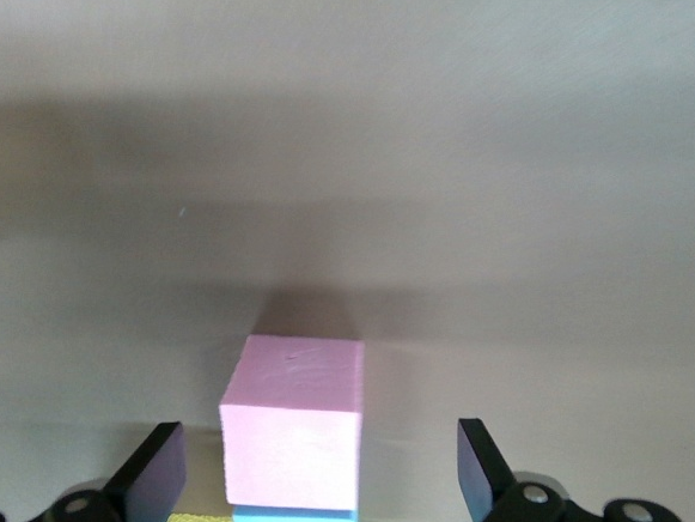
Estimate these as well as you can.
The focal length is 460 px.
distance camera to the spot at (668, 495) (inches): 11.1
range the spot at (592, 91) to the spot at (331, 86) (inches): 4.5
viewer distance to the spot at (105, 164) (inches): 8.9
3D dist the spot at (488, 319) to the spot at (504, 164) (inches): 3.2
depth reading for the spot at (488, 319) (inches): 9.6
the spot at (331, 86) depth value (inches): 8.0
